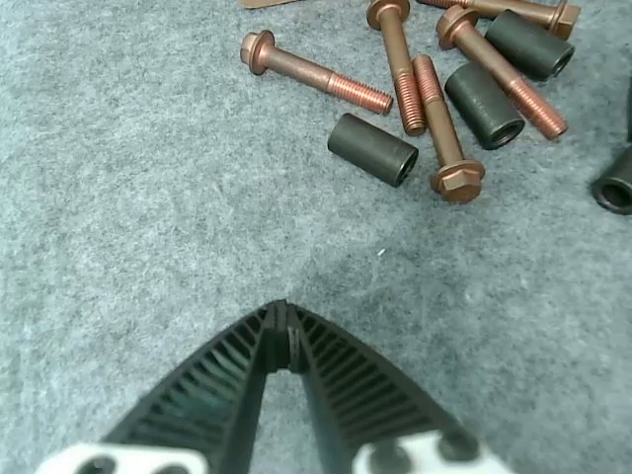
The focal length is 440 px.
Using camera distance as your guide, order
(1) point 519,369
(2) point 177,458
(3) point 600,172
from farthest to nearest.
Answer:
(3) point 600,172 > (1) point 519,369 > (2) point 177,458

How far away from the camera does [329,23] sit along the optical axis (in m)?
0.228

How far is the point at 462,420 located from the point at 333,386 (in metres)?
0.081

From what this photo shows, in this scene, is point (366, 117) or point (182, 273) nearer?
point (182, 273)

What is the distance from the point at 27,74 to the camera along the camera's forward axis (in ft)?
0.768

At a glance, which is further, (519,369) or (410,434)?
(519,369)

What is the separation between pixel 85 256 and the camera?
0.189 metres

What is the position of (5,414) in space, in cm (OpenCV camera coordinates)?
(-11.6, 6.7, 16.7)

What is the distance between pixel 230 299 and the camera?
17.6 cm

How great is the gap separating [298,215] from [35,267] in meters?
0.114

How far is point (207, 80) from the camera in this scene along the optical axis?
0.221 meters

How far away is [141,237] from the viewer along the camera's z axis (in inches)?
7.49

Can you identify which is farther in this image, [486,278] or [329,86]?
[329,86]

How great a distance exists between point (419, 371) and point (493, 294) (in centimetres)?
4.0

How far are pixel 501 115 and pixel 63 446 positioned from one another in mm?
206

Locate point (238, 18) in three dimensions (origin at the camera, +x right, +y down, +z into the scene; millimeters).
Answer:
(-40, -115, 235)

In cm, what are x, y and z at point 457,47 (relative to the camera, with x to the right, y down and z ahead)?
(6.8, -9.0, 21.2)

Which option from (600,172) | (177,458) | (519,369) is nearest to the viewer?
(177,458)

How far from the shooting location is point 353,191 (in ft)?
0.619

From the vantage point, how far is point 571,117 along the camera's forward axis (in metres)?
0.192

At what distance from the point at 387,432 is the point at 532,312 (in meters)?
0.107

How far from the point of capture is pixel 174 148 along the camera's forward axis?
0.207 m

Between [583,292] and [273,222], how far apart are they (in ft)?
0.397
